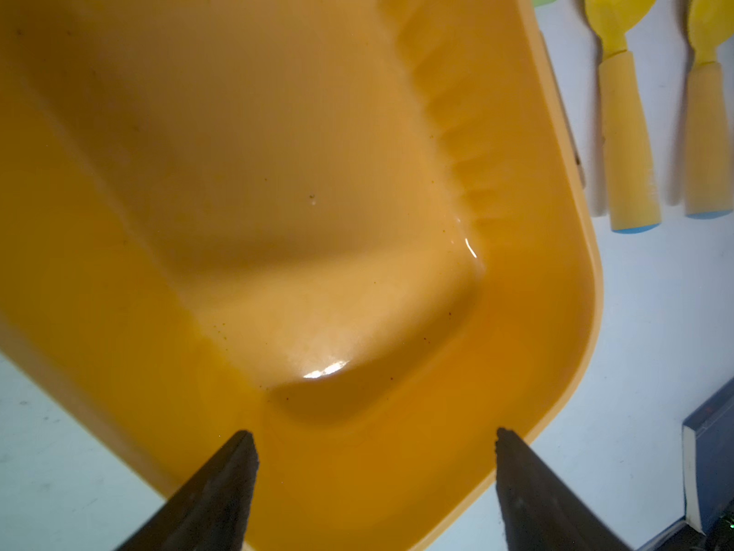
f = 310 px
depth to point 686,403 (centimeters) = 29.4
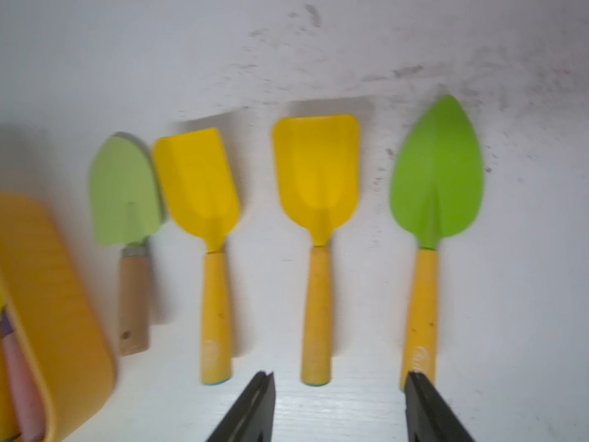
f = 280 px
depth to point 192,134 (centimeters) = 25.2
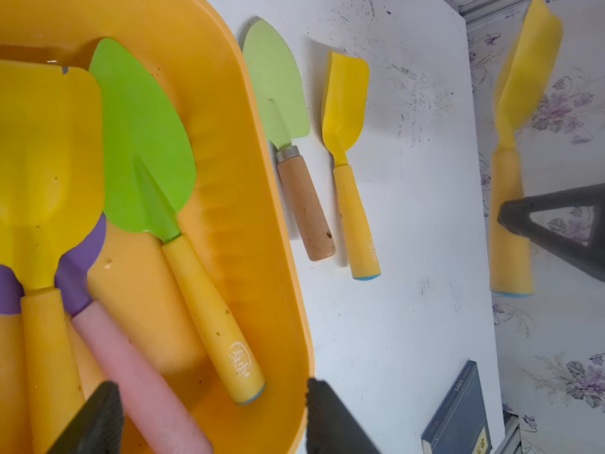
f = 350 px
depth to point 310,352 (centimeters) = 22.2
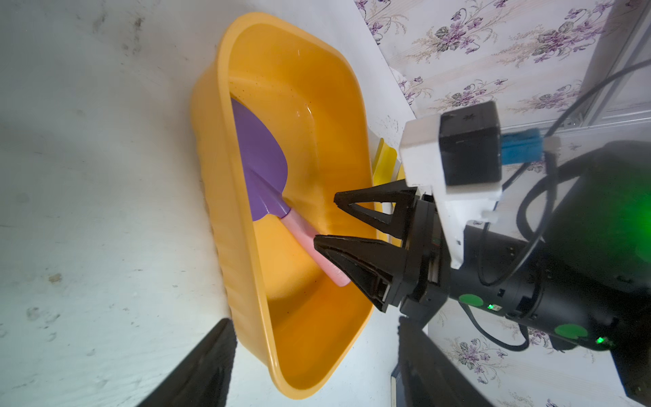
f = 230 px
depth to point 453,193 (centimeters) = 11.8
